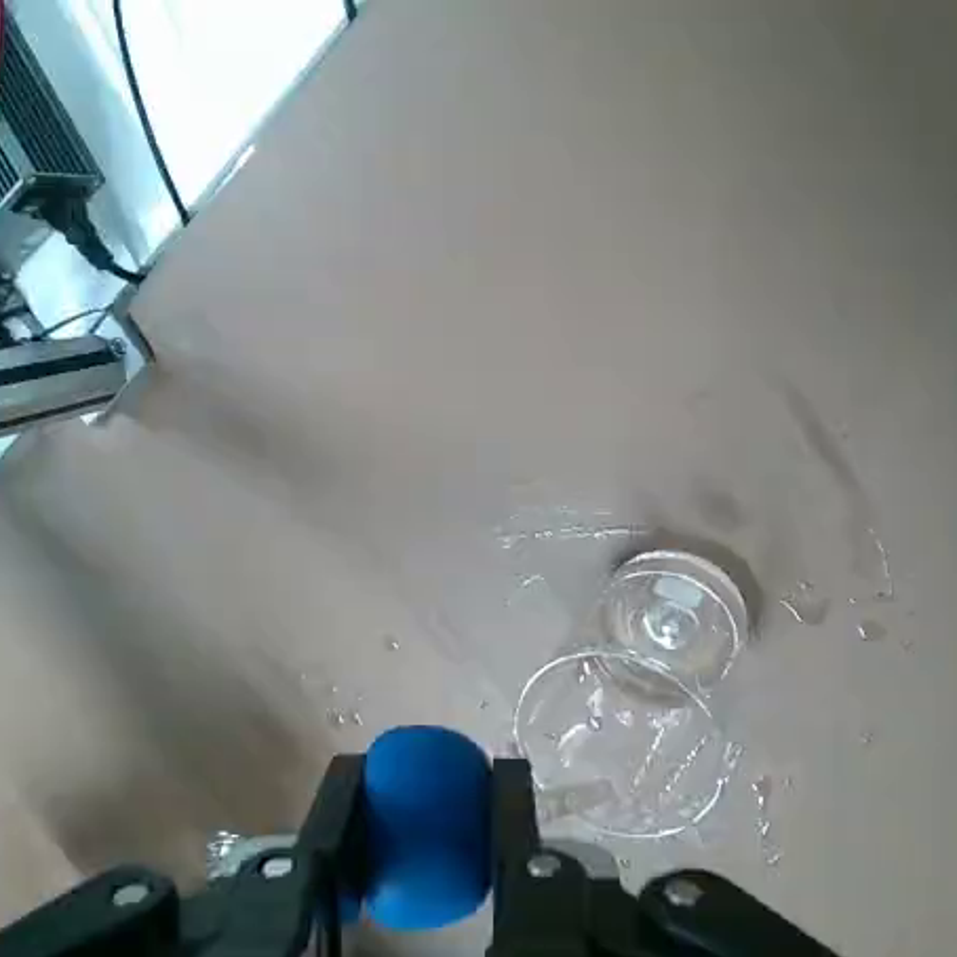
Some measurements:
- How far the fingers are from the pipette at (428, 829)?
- About 1.0 inches from the pipette at (428, 829).
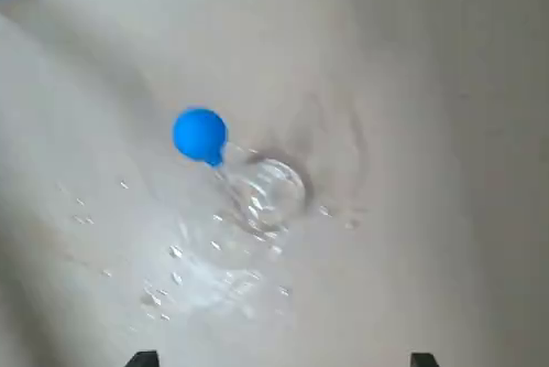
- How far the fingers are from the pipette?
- About 6.2 inches from the pipette.
